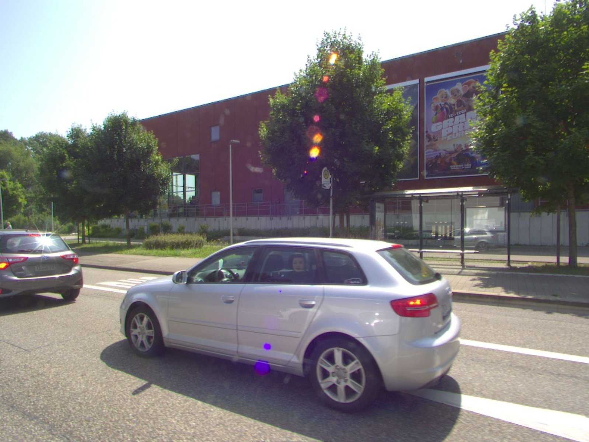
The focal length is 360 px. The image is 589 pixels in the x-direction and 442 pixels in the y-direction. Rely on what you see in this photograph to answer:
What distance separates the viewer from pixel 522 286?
333 inches

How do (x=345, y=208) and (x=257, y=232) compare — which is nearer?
(x=345, y=208)

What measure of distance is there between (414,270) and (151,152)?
22538 millimetres

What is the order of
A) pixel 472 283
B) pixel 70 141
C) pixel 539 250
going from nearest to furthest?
1. pixel 472 283
2. pixel 539 250
3. pixel 70 141

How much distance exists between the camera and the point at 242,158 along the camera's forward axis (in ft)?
105

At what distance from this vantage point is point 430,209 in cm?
2390

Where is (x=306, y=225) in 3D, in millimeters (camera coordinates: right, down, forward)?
(894, 311, 26683)

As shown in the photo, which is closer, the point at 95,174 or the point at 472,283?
the point at 472,283

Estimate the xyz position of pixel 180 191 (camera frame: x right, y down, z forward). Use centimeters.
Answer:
(-1145, -282, 3619)

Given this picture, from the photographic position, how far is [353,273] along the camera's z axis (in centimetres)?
335

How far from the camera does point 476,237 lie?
2101cm

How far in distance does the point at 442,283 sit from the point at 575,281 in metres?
8.03

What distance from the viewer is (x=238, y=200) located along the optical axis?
32269mm

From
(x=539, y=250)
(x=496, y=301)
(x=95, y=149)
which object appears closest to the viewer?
(x=496, y=301)

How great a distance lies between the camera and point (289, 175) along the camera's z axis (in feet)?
45.3

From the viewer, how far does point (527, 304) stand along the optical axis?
735 cm

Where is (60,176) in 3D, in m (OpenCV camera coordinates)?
(-15.99, -2.91, 24.56)

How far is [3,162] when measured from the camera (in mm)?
75339

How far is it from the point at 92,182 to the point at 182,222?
12.9 m

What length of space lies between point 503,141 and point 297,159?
6.32 m

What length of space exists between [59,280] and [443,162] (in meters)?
22.2

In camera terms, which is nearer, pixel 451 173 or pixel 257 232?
pixel 451 173

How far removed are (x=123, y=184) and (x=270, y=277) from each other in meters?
20.8
